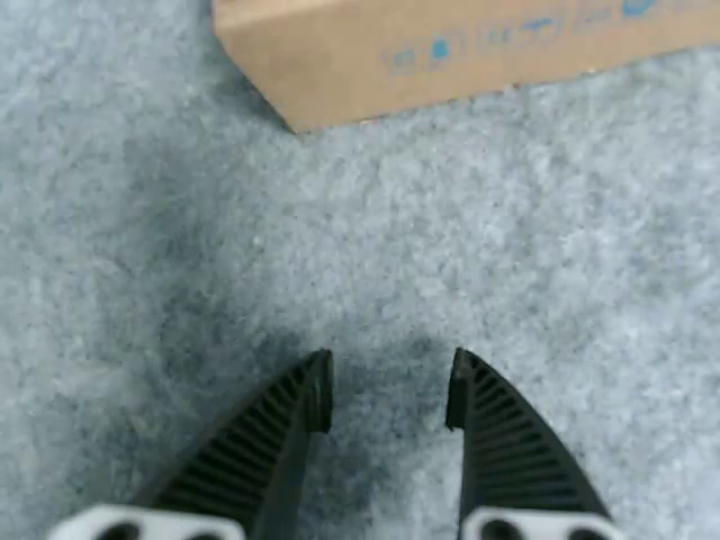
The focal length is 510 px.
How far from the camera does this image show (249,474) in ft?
0.286

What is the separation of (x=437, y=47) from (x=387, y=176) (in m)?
0.040

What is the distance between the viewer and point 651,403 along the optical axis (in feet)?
0.447

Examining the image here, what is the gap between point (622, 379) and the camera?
13.8cm

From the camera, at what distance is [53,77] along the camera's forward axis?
186 millimetres

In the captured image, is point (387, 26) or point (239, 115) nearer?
point (387, 26)

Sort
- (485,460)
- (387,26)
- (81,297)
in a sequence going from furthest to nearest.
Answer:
(81,297) → (387,26) → (485,460)

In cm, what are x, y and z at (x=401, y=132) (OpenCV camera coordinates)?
(0.9, -4.4, 16.0)

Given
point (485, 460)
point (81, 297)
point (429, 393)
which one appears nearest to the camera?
point (485, 460)

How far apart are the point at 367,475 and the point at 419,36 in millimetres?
120

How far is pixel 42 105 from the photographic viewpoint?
0.607ft

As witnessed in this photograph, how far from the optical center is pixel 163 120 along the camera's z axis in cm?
17.5

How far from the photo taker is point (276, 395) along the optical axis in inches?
4.40

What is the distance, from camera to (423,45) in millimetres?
132

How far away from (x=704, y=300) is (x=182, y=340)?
0.499 feet

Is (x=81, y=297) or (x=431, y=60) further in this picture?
(x=81, y=297)

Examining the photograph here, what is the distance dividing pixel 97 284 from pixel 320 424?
0.324 ft

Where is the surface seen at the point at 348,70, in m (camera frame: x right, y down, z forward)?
(-0.007, -0.055, 0.139)

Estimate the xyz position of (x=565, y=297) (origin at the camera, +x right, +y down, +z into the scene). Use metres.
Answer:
(0.054, 0.008, 0.143)

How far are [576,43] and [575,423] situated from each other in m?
0.104

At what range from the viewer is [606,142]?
148mm

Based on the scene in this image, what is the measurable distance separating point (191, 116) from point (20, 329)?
3.62 inches

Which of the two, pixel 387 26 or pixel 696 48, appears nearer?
pixel 387 26
